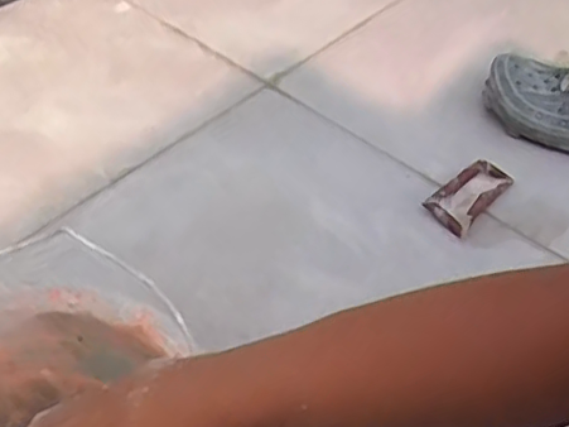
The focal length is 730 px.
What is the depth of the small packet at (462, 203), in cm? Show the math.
Opposite edges: (494, 164), (440, 223)
True size ~ 8.1 cm
Size in pixels = sqrt((494 - 440)**2 + (223 - 164)**2) = 80 px
Distance = focal length * true size / size in pixels = 730 * 8.1 / 80 = 73.9 cm
